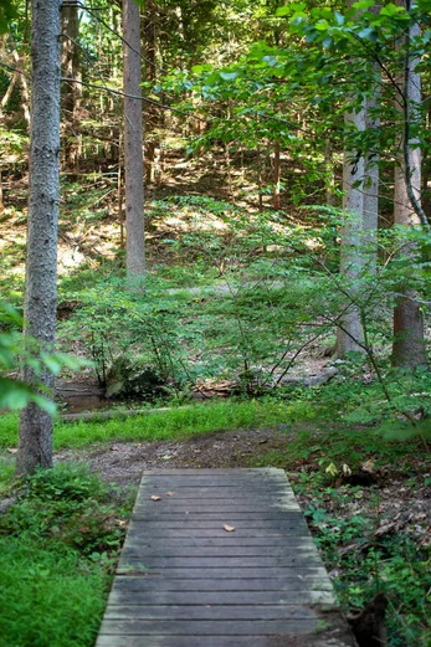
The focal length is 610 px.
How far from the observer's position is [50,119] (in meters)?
5.96

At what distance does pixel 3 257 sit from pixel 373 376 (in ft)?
47.9

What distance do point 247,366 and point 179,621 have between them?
672 cm

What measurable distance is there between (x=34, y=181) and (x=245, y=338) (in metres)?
4.23

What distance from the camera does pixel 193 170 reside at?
1077 inches

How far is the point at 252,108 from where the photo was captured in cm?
652

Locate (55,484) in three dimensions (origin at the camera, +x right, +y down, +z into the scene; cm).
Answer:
(-149, 150, 569)

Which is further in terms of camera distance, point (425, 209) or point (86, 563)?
point (425, 209)

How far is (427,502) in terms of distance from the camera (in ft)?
17.2

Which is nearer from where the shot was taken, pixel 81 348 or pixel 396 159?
pixel 396 159

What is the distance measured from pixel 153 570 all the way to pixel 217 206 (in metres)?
5.42

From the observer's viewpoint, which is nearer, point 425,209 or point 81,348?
point 81,348

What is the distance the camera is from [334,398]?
6.80 metres

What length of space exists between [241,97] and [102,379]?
7.85 metres

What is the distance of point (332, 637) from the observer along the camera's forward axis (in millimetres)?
3106

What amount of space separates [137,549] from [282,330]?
486 centimetres

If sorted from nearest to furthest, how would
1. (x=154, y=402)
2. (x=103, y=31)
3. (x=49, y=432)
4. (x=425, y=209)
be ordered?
1. (x=49, y=432)
2. (x=154, y=402)
3. (x=425, y=209)
4. (x=103, y=31)

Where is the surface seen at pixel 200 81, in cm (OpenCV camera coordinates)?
(-16, -258, 654)

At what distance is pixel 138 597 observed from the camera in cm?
356

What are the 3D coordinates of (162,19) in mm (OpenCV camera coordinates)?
(-1902, -10835, 21900)

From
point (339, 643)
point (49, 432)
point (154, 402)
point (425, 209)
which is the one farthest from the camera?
point (425, 209)

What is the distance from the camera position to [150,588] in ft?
12.1

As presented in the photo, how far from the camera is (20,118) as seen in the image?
2469 cm
